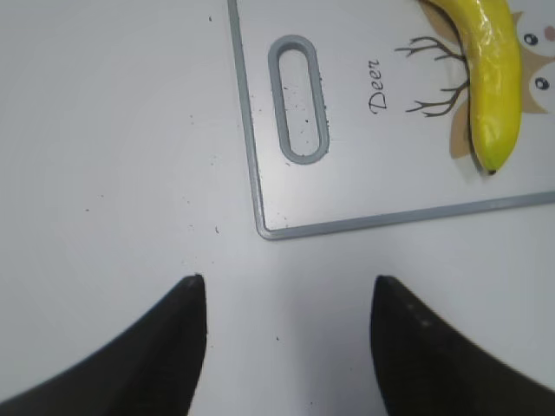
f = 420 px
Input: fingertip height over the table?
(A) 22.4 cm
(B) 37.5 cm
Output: A
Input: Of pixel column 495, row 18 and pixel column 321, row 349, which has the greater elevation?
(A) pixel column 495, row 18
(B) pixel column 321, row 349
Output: A
